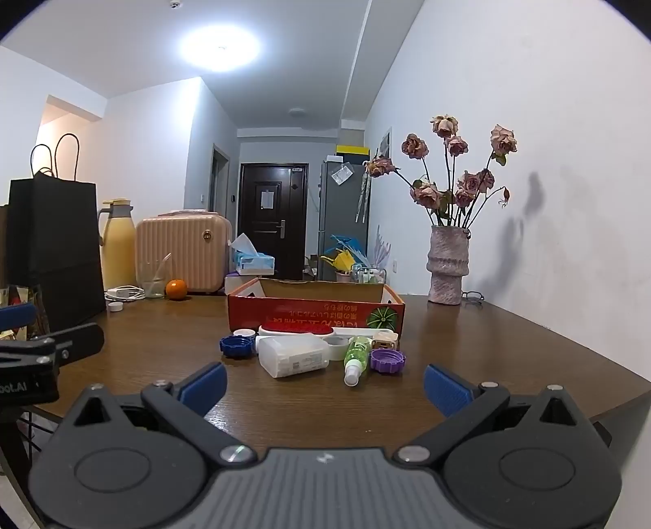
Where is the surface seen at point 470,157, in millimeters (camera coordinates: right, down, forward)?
(574, -550, 1038)

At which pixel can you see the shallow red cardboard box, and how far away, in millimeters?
(315, 311), 530 millimeters

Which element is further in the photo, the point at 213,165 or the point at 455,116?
the point at 213,165

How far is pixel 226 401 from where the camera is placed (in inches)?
12.40

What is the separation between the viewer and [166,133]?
8.346 feet

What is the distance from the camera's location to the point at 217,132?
3.35 metres

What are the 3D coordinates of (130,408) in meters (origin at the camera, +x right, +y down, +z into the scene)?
(-0.059, 0.034, 0.072)

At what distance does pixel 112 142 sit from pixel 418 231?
336.9 centimetres

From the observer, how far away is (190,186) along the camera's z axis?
9.281 ft

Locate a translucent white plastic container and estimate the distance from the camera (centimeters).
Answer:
[293, 356], 37.6 centimeters

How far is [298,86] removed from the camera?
2.92 metres

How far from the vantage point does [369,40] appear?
175.7 centimetres

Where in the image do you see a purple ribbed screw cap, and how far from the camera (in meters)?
[387,360], 0.405 meters

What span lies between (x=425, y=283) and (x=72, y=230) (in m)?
1.56

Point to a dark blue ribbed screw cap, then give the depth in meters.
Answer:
[237, 346], 0.428 meters

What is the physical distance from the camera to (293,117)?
152.60 inches

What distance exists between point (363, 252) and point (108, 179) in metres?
3.07

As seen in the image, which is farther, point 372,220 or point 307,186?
point 307,186

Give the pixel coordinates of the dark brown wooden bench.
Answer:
(468,338)

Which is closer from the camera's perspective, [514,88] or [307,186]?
[514,88]

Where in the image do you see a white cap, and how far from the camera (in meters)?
(352, 376), 0.356 meters

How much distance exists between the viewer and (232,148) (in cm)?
419.8

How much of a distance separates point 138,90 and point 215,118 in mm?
1136
